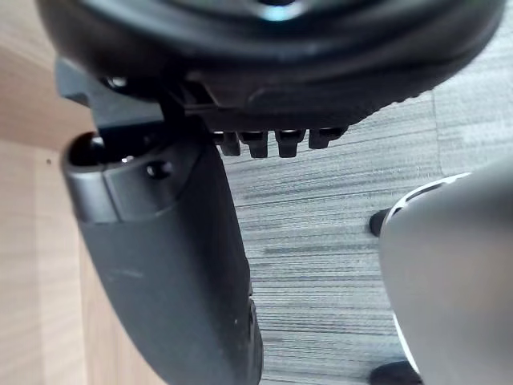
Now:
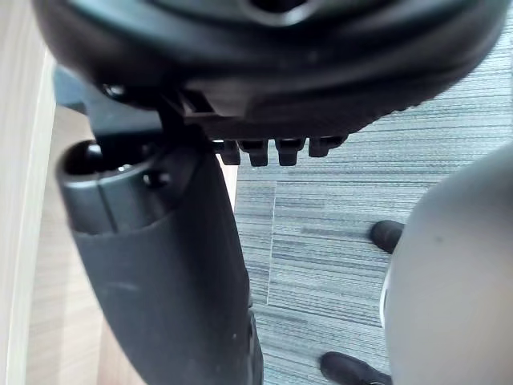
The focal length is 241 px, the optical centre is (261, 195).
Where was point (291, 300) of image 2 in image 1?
[264, 321]
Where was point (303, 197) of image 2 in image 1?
[261, 220]
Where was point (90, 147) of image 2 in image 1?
on the gripper
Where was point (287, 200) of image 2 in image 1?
[246, 224]
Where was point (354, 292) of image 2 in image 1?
[320, 304]
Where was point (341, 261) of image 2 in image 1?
[304, 277]
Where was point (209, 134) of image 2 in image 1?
on the gripper
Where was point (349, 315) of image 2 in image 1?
[319, 327]
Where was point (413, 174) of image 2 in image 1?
[355, 184]
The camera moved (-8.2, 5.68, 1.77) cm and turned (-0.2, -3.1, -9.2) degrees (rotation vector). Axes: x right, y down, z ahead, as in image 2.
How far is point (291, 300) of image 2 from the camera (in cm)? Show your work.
Same point in image 1: (264, 321)
Lens distortion: small
Corrected for the turn = (264, 321) rotated by (0.2, 3.1, 9.2) degrees = (257, 320)
Shift in x = 257 − 291 = -34 px
Pixels from centre = 257 − 261 = -4 px
Depth = (focal length × move right − pixels from centre × move ahead) / shift = (241 × (-8.2) − (-4) × 1.77) / (-34) = (-1976.2 − (-7.08)) / (-34) = -1969.12 / (-34) = 57.9 cm
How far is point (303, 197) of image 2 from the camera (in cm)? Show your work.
Same point in image 1: (261, 220)
Lens distortion: small
Corrected for the turn = (261, 220) rotated by (0.2, 3.1, 9.2) degrees = (270, 220)
Shift in x = 270 − 303 = -33 px
Pixels from centre = 270 − 261 = 9 px
Depth = (focal length × move right − pixels from centre × move ahead) / shift = (241 × (-8.2) − 9 × 1.77) / (-33) = (-1976.2 − 15.93) / (-33) = -1992.13 / (-33) = 60.4 cm
